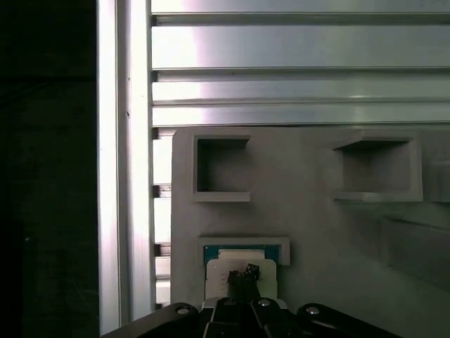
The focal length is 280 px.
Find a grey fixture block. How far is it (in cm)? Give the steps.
Position in the image: (380, 161)
Opposite edges: (340, 166), (421, 166)
Size in pixels = 421 - 340 = 81 px
Actual size ≈ 4.8 cm
Depth = focal length * actual size / size in pixels = 280 * 4.8 / 81 = 16.6 cm
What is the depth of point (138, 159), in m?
0.191
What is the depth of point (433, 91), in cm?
19.9
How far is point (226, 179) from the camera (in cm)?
18.7
